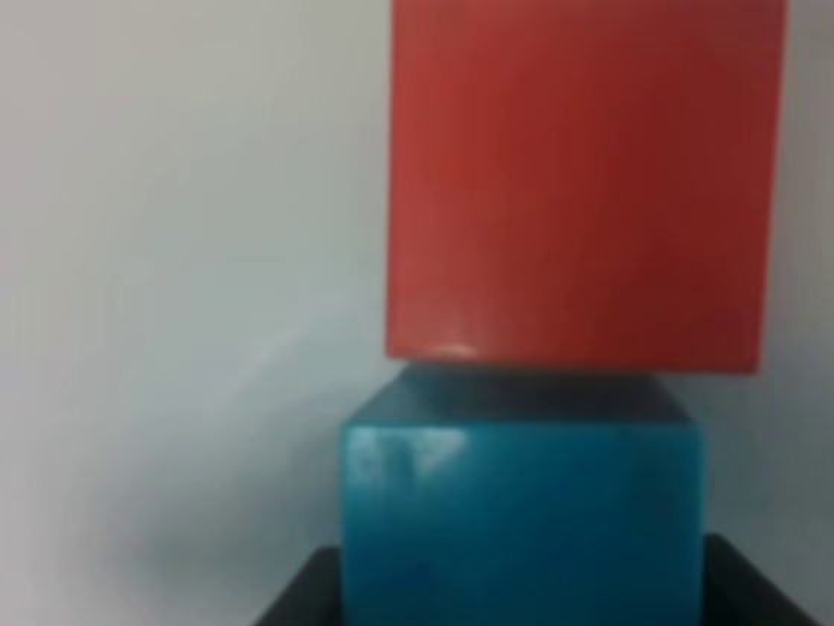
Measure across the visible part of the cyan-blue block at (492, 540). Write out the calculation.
True span ~ 4.1 cm
Opposite edges: (343, 540), (703, 540)
Span in the image = 703 - 343 = 360 px
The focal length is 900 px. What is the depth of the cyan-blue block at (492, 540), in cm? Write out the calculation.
Depth = focal length * true span / span in the image = 900 * 4.1 / 360 = 10.2 cm
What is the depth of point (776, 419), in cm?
13.6
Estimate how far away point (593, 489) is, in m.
0.10
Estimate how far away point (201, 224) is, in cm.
13.8
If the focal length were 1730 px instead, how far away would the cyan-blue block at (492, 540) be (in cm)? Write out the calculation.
Depth = focal length * true span / span in the image = 1730 * 4.1 / 360 = 19.7 cm
